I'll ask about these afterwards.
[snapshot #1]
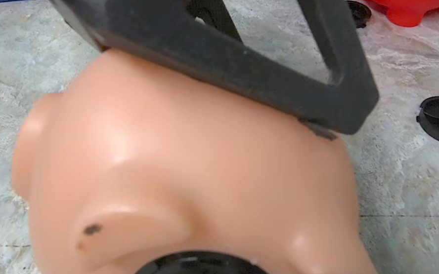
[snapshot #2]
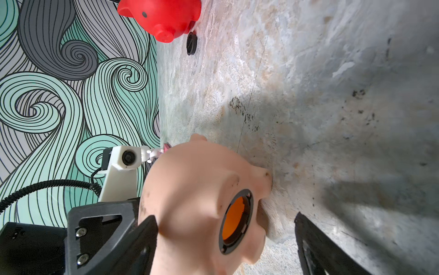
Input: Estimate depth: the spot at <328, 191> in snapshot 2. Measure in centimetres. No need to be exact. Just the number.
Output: 10
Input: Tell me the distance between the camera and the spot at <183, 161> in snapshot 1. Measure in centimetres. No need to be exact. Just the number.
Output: 8
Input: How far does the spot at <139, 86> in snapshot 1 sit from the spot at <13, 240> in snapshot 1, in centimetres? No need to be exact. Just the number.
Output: 15
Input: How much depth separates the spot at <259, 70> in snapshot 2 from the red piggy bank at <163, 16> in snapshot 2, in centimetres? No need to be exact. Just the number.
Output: 7
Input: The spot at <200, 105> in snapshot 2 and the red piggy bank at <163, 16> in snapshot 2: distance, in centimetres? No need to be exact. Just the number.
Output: 13
